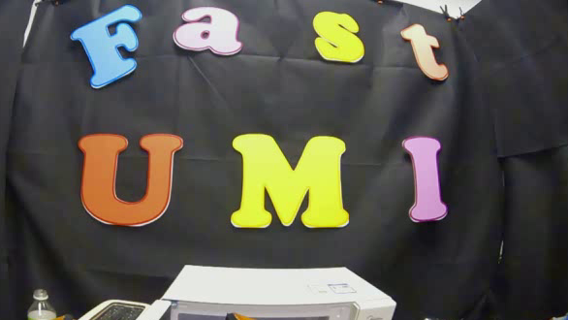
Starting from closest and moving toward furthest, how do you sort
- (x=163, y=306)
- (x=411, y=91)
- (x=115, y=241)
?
(x=163, y=306)
(x=115, y=241)
(x=411, y=91)

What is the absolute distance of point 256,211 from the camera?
0.854 m

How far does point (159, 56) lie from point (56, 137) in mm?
443

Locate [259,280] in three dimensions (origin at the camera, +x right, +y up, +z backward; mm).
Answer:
(-37, -282, -604)

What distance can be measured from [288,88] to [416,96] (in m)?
0.483

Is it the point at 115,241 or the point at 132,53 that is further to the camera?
the point at 132,53

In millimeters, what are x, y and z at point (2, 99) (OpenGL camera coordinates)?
(-819, 243, -635)

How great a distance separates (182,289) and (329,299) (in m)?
0.268

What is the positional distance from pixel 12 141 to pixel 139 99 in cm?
44.3

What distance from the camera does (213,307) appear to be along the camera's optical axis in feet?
1.454

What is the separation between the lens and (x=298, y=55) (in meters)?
1.002

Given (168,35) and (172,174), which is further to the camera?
(168,35)

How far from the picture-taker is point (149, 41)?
0.897 meters

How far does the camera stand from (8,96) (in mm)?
658

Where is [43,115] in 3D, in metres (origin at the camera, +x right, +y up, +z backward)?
(-0.721, 0.177, -0.735)

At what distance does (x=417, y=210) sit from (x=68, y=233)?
1.083 meters

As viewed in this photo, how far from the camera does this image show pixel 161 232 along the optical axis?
773mm

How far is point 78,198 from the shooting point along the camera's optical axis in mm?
726

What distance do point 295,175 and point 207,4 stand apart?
0.740 meters

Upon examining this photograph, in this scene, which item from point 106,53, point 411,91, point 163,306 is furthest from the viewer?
point 411,91

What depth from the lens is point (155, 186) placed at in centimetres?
79.8

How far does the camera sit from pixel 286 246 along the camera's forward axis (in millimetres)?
853
